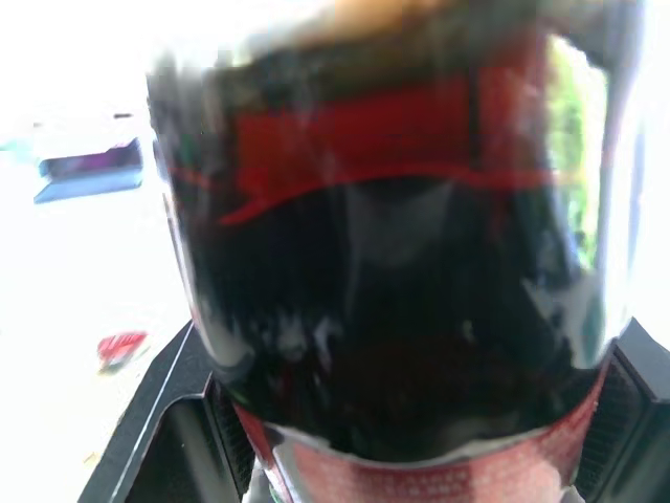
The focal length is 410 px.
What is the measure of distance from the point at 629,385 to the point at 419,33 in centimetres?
5.6

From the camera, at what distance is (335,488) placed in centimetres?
6.0

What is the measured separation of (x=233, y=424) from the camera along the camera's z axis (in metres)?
0.064

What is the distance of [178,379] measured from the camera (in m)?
0.062

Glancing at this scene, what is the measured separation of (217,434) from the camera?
0.063m

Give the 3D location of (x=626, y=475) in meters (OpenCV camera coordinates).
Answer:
(0.044, 0.033, 0.060)

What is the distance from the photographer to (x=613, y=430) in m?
0.061

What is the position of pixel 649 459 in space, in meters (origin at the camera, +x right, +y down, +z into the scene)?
(0.045, 0.030, 0.057)

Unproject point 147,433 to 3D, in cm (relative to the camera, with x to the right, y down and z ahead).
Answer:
(-2.5, 2.5, 5.6)

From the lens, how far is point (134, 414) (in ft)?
0.191

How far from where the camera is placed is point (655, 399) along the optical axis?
5.5cm

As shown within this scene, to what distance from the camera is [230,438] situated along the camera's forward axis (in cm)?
6.5

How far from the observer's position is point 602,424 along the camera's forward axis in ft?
0.206
